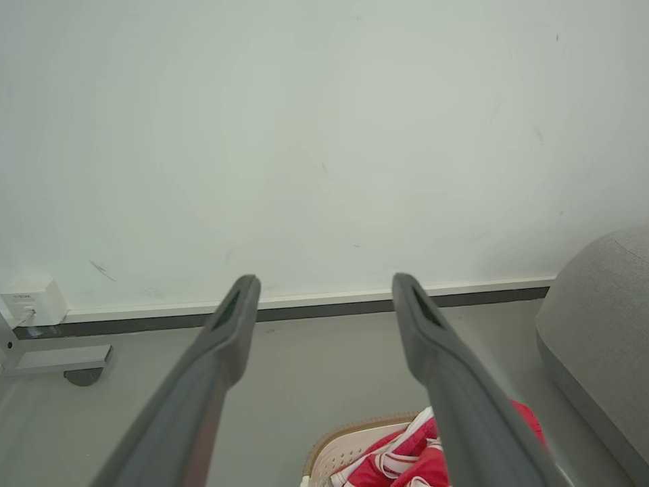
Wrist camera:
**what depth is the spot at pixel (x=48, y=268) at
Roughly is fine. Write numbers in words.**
Sixty-seven centimetres.

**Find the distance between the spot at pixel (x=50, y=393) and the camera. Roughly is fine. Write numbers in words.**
Sixty-two centimetres.

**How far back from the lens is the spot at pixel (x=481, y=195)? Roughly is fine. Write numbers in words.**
Seventy-three centimetres.

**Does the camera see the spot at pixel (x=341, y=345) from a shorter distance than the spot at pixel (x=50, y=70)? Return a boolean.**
False

